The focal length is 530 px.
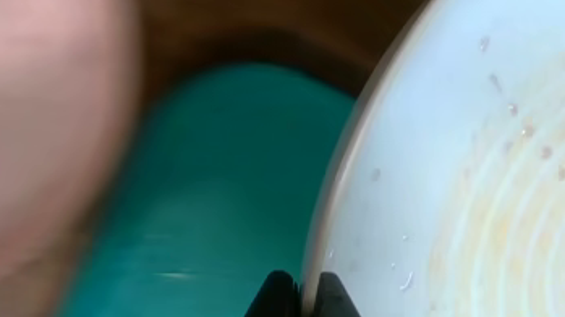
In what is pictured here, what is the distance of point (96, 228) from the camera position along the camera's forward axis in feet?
0.76

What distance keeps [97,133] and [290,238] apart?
9.9 centimetres

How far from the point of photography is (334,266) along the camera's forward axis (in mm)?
93

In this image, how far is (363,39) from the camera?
241mm

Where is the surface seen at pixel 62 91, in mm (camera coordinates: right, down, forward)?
(-88, -27, 211)

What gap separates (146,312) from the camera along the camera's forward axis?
246mm

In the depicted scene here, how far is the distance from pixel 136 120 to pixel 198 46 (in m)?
0.04

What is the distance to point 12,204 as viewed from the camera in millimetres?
215

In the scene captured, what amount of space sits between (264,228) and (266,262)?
1.7 cm

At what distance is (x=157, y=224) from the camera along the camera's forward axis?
23.6 centimetres

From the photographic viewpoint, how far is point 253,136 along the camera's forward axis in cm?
23.6

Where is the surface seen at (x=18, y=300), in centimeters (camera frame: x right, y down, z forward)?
(-11.2, 6.0, 23.3)

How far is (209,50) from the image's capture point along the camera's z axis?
0.23 m

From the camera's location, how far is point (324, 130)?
0.24 metres

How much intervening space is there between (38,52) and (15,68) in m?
0.01

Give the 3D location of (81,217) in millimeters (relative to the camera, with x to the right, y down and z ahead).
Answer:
(-85, 24, 228)

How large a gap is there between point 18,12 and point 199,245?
123mm

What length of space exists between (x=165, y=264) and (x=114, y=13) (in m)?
0.11
